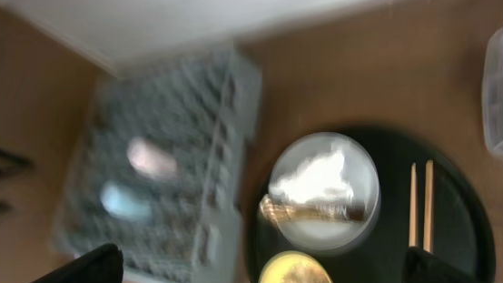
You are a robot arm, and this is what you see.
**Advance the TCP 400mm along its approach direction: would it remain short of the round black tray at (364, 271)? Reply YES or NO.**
NO

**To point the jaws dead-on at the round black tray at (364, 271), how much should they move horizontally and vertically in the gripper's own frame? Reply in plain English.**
Just 152mm right and 266mm down.

